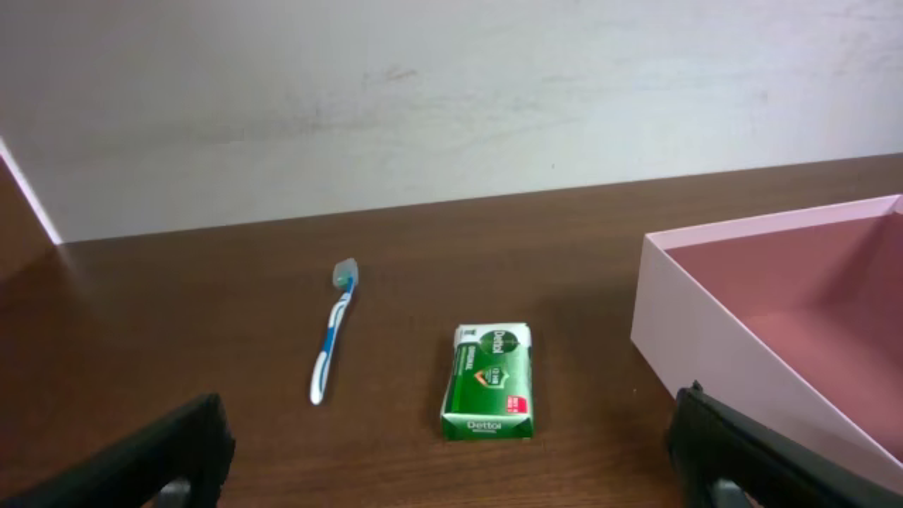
Operator: How far am I from the toothbrush, measured at the fingertips?
Robot: approx. 15.5 inches
Operator: How far am I from the green packet, measured at the fingertips?
Robot: approx. 7.6 inches
